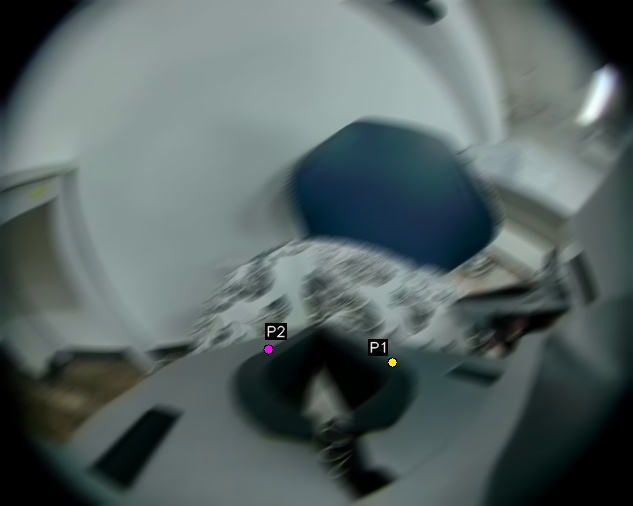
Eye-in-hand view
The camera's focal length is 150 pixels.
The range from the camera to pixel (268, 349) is 5.4 cm.
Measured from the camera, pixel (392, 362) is 4.4 cm away.
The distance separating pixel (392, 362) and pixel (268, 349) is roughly 4.9 cm.
